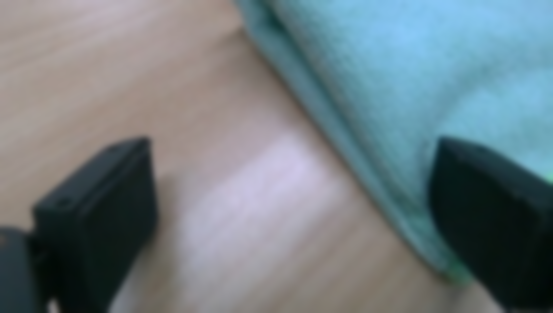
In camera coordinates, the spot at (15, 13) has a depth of 13.0 cm.
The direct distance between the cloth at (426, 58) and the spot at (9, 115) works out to 13.0 cm.
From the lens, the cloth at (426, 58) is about 9.7 cm away.
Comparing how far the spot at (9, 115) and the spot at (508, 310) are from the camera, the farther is the spot at (9, 115).
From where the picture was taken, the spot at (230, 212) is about 10.2 cm away.
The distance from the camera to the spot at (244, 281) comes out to 9.4 cm.
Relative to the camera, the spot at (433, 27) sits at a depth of 10.1 cm.
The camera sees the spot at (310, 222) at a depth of 10.2 cm.
